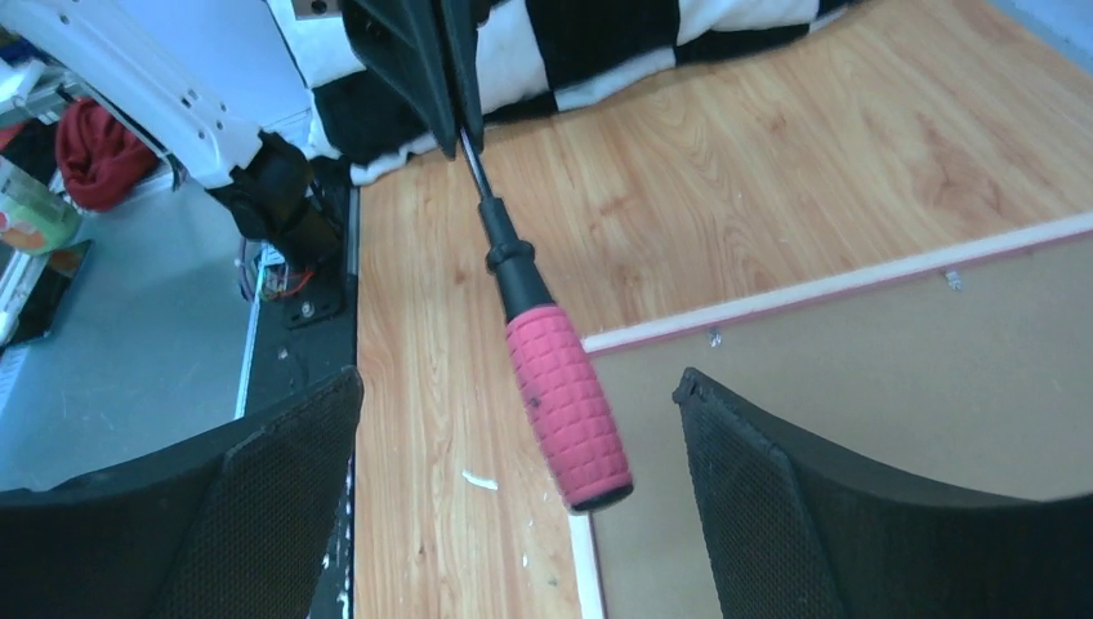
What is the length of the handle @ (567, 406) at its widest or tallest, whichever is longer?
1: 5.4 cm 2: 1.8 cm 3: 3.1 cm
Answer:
1
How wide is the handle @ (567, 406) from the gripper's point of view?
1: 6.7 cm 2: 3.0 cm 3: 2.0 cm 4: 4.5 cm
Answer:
3
